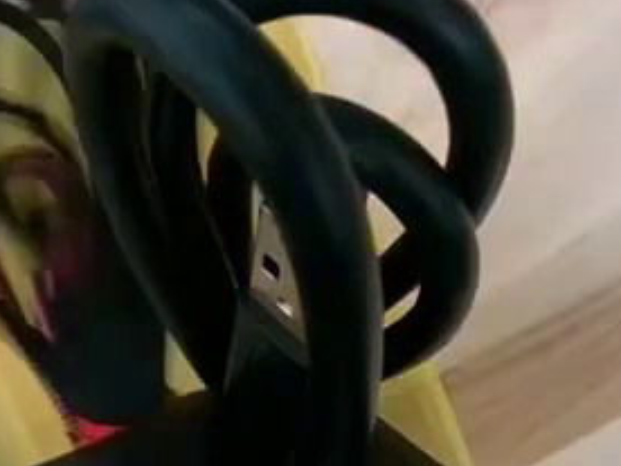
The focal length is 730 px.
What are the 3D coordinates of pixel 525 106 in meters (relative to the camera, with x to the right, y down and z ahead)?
(0.052, -0.031, 0.196)

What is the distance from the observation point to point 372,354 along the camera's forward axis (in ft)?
0.25

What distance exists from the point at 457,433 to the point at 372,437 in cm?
12.4

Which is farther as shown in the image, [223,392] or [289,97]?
[223,392]

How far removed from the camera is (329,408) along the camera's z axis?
3.05 inches

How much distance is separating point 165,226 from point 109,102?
1.8 cm

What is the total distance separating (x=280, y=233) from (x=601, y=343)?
15.4 cm

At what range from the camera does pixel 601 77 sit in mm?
195

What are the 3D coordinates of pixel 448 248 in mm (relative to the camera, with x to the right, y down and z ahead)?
(17, 2, 94)

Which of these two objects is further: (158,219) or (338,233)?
(158,219)

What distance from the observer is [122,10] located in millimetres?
69

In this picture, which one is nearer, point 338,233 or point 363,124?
point 338,233

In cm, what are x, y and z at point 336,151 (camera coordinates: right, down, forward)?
(0.2, -0.7, 7.1)

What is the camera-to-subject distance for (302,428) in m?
0.08

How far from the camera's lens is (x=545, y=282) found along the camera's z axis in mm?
200

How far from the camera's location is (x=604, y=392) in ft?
0.66

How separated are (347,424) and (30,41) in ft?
0.55

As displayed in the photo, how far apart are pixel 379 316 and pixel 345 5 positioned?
3.6 cm

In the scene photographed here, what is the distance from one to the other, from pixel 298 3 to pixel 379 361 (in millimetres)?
42

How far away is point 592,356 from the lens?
201 millimetres

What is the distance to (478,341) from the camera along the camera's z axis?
7.96 inches
